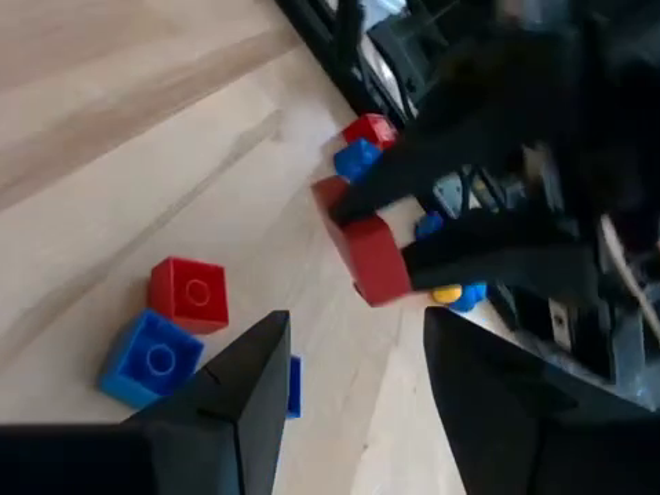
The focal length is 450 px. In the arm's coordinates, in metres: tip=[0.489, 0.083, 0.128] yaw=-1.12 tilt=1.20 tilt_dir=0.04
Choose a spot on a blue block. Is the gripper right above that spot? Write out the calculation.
Blue block: at (155, 356)
Spot straight below the gripper: (108, 431)
Gap right in the image ≈ 0.004 m
Gap up in the image ≈ 0.028 m
Image right, in the arm's axes = (cos(yaw), sin(yaw)) = (cos(-1.12), sin(-1.12)) = (0.436, -0.900)
Image up, in the arm's axes = (-sin(yaw), cos(yaw)) = (0.900, 0.436)
Move = gap right · image right + gap up · image up = 0.004 · (0.436, -0.900) + 0.028 · (0.900, 0.436) = (0.027, 0.009) m
New position = tip + move = (0.489, 0.083) + (0.027, 0.009) = (0.516, 0.092) m
Distance to move = √(0.027² + 0.009²) = 0.028 m
Lined up (within 0.02 m)? 0.028 ≥ 0.02, so no
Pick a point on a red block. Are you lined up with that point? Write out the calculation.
Red block: at (188, 281)
Spot straight below the gripper: (108, 431)
Gap right in the image ≈ 0.009 m
Gap up in the image ≈ 0.067 m
Image right, in the arm's axes = (cos(yaw), sin(yaw)) = (cos(-1.12), sin(-1.12)) = (0.436, -0.900)
Image up, in the arm's axes = (-sin(yaw), cos(yaw)) = (0.900, 0.436)
Move = gap right · image right + gap up · image up = 0.009 · (0.436, -0.900) + 0.067 · (0.900, 0.436) = (0.064, 0.021) m
New position = tip + move = (0.489, 0.083) + (0.064, 0.021) = (0.553, 0.104) m
Distance to move = √(0.064² + 0.021²) = 0.067 m
Lined up (within 0.02 m)? 0.067 ≥ 0.02, so no
